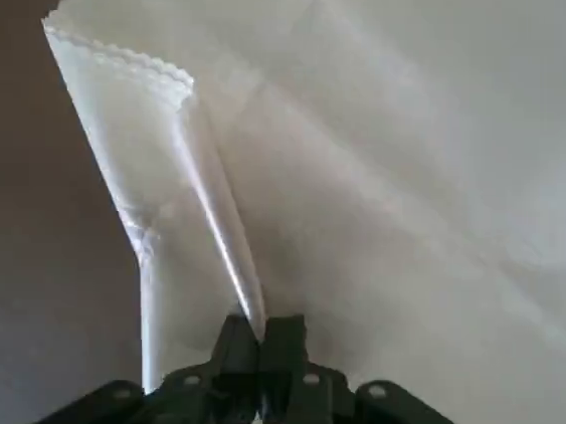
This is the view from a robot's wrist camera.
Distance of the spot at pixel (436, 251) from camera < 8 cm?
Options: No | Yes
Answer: No
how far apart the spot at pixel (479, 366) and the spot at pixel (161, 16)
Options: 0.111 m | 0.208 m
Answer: 0.208 m
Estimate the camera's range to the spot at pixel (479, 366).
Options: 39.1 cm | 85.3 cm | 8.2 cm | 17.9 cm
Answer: 17.9 cm
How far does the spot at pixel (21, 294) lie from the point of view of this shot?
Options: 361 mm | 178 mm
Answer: 178 mm
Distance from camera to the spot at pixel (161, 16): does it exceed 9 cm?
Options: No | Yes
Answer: Yes
